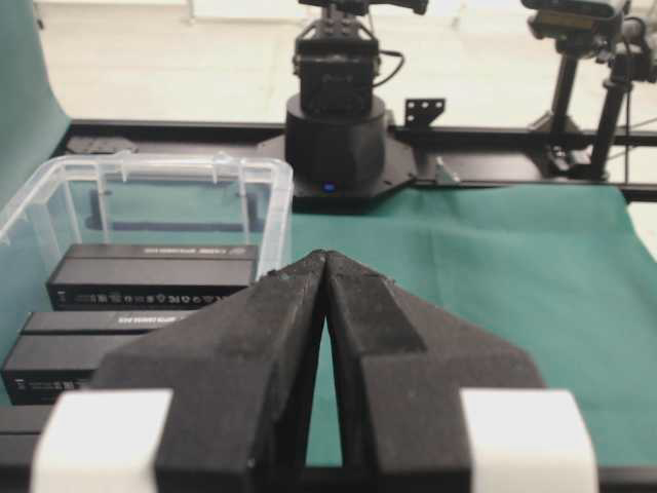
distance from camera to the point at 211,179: 51.5 cm
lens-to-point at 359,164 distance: 76.1 cm
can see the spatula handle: Nope
